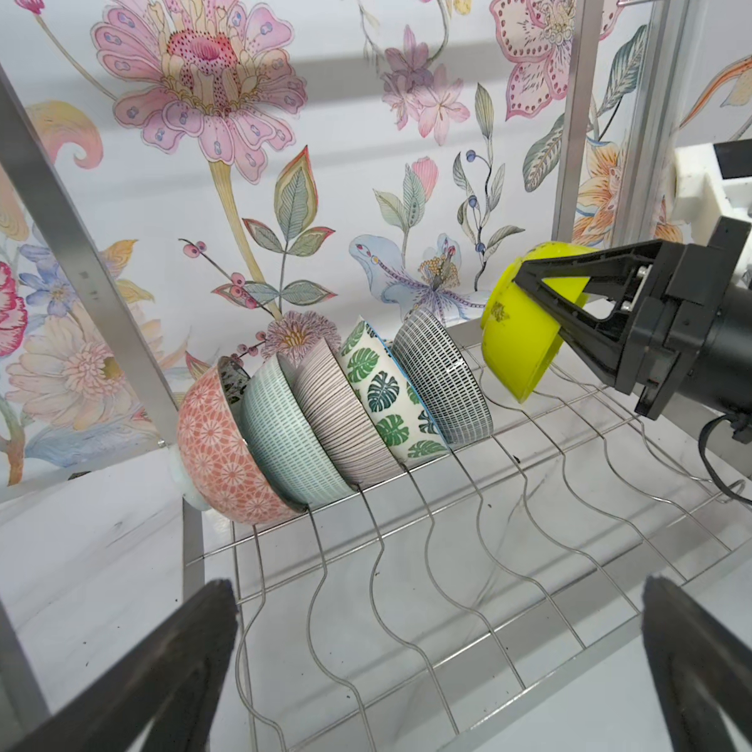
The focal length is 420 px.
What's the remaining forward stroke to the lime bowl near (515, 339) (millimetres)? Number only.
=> 183
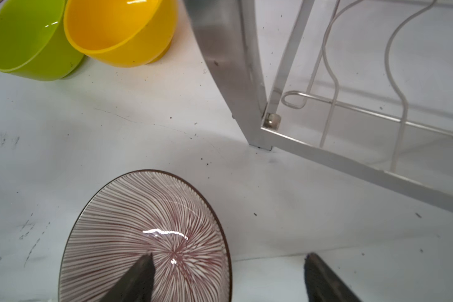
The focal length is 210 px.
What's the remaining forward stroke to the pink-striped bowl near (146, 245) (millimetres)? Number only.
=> 58
